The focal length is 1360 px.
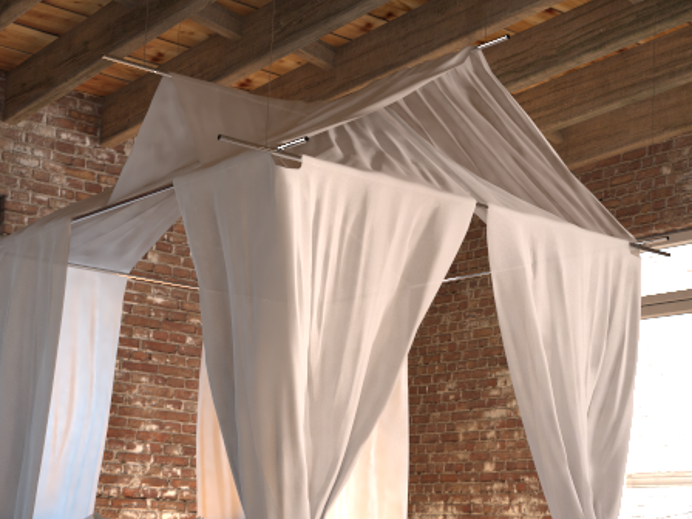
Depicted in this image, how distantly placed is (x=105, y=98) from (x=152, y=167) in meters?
2.50

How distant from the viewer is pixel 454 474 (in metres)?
8.72

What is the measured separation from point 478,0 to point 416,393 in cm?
341

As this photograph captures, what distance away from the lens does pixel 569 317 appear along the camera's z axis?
5.16 m

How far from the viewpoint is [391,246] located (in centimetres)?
468

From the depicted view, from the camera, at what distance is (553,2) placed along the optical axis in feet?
20.1

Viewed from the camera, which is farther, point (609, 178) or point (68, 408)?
point (609, 178)

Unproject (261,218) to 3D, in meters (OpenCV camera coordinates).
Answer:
(-0.27, -0.13, 4.49)

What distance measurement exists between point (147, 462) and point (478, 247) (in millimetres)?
2567

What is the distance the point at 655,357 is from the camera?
7685 mm

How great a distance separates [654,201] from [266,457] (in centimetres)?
413

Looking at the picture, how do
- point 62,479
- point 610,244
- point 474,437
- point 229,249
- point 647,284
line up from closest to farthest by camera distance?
1. point 229,249
2. point 610,244
3. point 62,479
4. point 647,284
5. point 474,437

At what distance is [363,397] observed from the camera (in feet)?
15.2

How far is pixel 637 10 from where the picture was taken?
21.2ft

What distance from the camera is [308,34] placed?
6520 millimetres

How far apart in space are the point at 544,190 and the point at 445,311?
3576 mm

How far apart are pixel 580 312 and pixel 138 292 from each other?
3.58 m

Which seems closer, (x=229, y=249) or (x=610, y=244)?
(x=229, y=249)

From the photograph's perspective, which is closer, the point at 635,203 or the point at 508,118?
the point at 508,118

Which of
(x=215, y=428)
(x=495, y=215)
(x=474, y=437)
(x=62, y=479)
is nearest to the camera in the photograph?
(x=495, y=215)

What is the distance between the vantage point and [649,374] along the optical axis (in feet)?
25.3

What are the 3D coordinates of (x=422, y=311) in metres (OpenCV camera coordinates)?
(0.26, 0.18, 4.70)

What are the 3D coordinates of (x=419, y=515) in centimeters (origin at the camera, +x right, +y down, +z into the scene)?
(49, 170, 893)
